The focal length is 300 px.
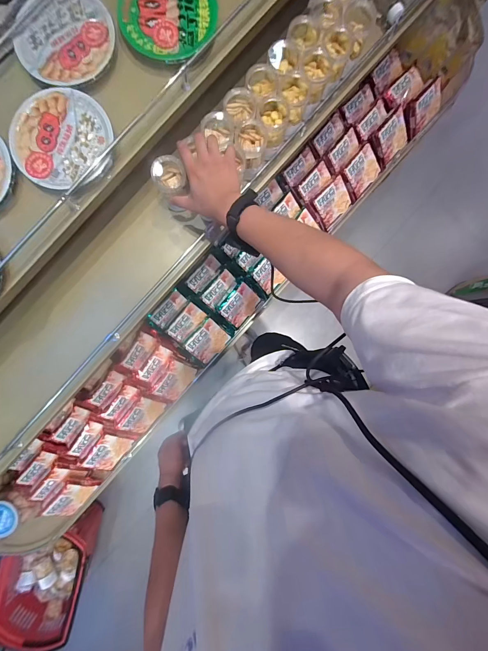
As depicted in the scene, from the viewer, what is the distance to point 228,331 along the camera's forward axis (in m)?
0.973

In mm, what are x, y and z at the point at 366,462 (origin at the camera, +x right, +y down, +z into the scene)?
(97, 109, 235)

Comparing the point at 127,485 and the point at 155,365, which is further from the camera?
the point at 127,485

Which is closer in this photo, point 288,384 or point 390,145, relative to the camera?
point 288,384

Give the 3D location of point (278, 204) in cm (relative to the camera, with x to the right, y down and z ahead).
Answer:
(10.8, -37.7, 92.4)

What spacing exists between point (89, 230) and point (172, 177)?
0.838ft

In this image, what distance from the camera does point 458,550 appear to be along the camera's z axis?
15.4cm

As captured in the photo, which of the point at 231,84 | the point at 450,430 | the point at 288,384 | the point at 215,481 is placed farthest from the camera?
the point at 231,84

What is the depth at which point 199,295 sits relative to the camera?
923 millimetres

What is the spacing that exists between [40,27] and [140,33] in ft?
0.596

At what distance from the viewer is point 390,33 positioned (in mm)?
696

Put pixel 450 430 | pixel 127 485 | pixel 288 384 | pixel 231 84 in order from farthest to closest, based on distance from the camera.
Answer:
pixel 127 485 → pixel 231 84 → pixel 288 384 → pixel 450 430

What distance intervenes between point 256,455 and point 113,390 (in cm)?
68.3

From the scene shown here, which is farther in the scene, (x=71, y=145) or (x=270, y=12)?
(x=270, y=12)

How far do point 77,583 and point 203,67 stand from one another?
1.783 metres

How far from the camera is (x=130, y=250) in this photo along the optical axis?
2.368 ft

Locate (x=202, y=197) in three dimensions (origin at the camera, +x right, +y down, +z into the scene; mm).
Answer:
(-75, -233, 539)

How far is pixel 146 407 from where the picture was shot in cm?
93.1

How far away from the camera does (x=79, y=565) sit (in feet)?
3.995

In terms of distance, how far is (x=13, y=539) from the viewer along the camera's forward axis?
34.78 inches

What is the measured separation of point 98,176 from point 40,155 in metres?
0.108

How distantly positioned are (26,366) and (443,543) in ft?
2.864

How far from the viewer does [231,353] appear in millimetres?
1598
